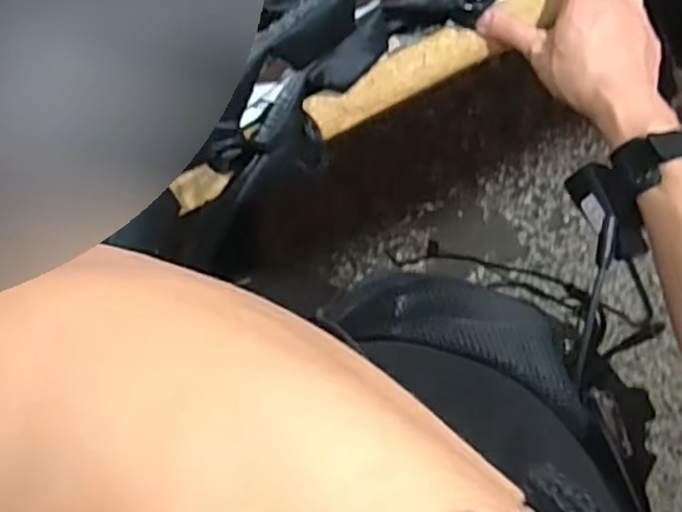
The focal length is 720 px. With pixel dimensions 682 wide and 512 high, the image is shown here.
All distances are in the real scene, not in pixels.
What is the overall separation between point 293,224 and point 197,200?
0.966 m

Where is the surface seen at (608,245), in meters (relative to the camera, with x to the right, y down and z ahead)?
(0.171, -0.008, 0.454)

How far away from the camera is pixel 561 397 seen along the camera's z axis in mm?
467

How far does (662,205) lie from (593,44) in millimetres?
137

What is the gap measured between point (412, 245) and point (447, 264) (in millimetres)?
88

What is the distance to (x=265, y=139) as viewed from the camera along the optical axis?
1.705 ft

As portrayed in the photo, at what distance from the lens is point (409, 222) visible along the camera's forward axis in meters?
1.524

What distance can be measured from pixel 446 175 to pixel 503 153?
0.441 feet

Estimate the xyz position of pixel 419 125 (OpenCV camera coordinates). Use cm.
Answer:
(17.2, -28.4, 151.5)

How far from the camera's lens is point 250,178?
523 millimetres

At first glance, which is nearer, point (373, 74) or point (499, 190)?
point (373, 74)

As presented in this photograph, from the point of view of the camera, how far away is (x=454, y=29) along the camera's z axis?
547 mm

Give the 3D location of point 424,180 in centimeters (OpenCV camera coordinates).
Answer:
(18.2, -16.7, 152.7)

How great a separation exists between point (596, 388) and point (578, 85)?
0.694 feet

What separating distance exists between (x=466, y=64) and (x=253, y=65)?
168mm

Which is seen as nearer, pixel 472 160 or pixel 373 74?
pixel 373 74

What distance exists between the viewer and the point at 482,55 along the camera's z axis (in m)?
0.550

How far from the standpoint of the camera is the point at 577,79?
1.605 feet

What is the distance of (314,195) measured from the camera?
1490mm

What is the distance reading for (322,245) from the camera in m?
1.504
